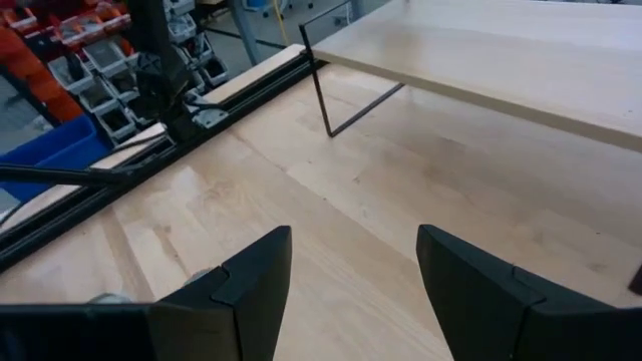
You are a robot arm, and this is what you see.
In this photo, of the point at (92, 100) and the point at (55, 265), the one closer to the camera is the point at (55, 265).
The depth offset of the point at (336, 102) relative to the point at (477, 243) is ten inches.
In this photo, of the point at (546, 127) and the point at (87, 59), the more distant one is the point at (87, 59).
From where the picture was taken, the point at (37, 34) is about sixty-five inches away.
